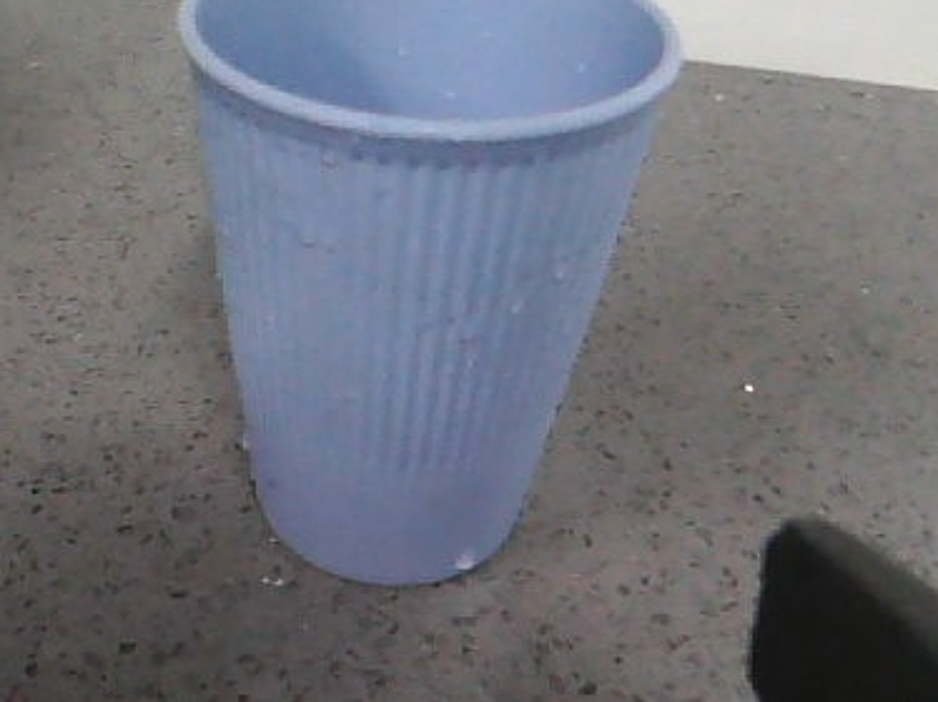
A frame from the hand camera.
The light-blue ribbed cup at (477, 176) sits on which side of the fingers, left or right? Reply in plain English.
In this image, the light-blue ribbed cup at (477, 176) sits on the gripper's right.

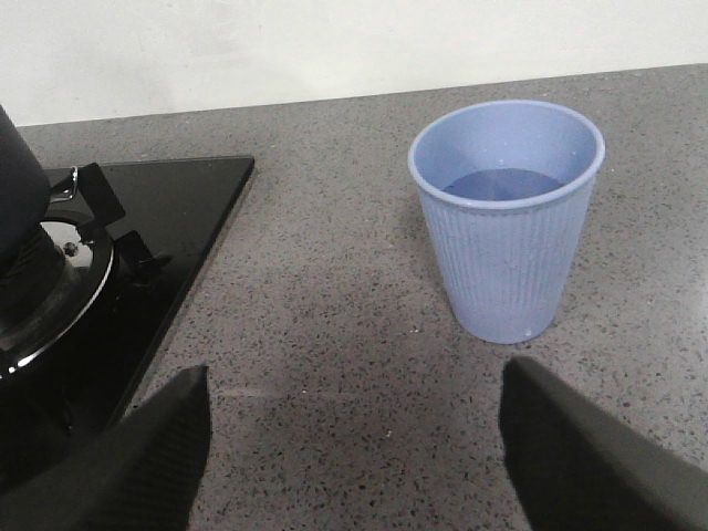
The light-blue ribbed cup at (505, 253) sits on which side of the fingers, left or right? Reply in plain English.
In this image, the light-blue ribbed cup at (505, 253) sits on the gripper's right.

